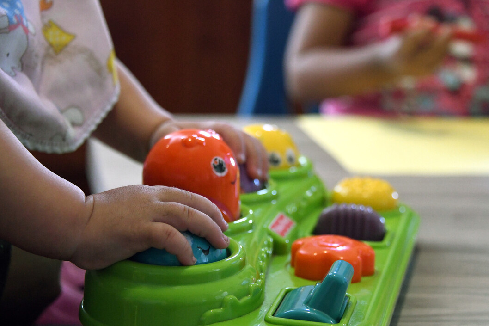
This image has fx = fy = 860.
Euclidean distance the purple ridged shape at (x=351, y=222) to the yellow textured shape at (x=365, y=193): 7 centimetres
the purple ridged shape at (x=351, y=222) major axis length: 4 centimetres
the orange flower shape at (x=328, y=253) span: 5 centimetres
